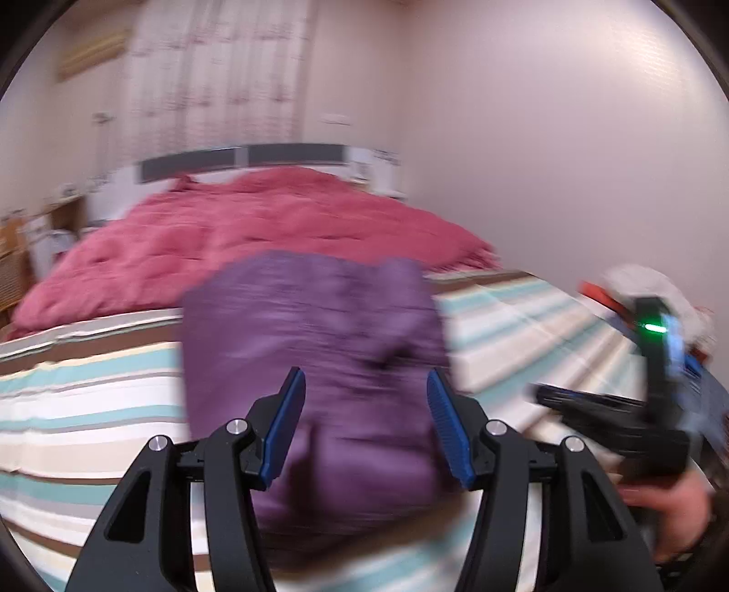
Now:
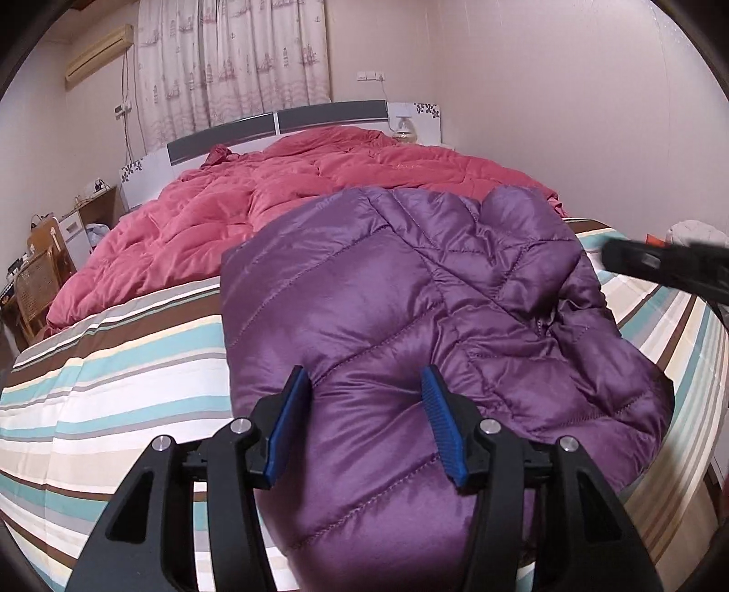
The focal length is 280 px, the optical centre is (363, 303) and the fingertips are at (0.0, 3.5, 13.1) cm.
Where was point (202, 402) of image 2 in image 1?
[160, 408]
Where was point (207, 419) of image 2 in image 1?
[168, 426]
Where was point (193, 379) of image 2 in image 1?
[155, 392]
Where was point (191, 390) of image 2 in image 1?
[152, 401]
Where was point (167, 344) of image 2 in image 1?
[132, 361]
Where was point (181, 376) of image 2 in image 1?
[144, 389]
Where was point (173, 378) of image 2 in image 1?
[137, 389]
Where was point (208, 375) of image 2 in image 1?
[166, 388]
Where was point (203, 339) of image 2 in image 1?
[164, 360]
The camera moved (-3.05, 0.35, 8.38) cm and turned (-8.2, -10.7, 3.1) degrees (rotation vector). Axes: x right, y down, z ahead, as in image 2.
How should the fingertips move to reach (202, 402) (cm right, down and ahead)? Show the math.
In image 1: (160, 408)
Lens distortion: too large to triangulate
Depth by eye ≈ 20.8 cm
Right of the camera ≈ -14.4 cm
Down from the camera ≈ 8.8 cm
Offset = (right, down, depth) − fingertips = (-14.4, 8.8, 20.8) − (0.0, 3.5, 13.1) = (-14.4, 5.3, 7.7) cm
Would the fingertips close on that exact spot? no
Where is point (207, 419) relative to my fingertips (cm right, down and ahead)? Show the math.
In image 1: (168, 426)
Lens distortion: too large to triangulate
Depth by eye ≈ 19.4 cm
Right of the camera ≈ -13.2 cm
Down from the camera ≈ 9.7 cm
Offset = (right, down, depth) − fingertips = (-13.2, 9.7, 19.4) − (0.0, 3.5, 13.1) = (-13.2, 6.2, 6.3) cm
Would the fingertips close on that exact spot? no
